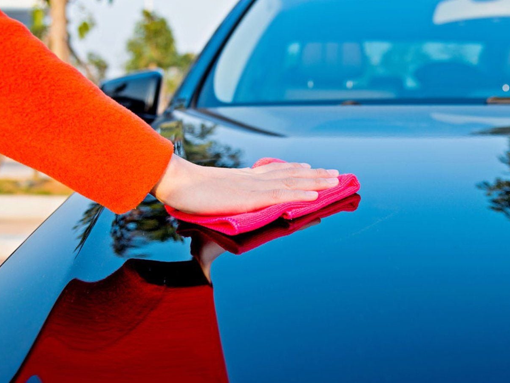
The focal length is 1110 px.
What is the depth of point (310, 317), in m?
1.90
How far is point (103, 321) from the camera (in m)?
1.96
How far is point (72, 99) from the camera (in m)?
2.13
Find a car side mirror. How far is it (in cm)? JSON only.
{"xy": [137, 92], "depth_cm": 371.6}
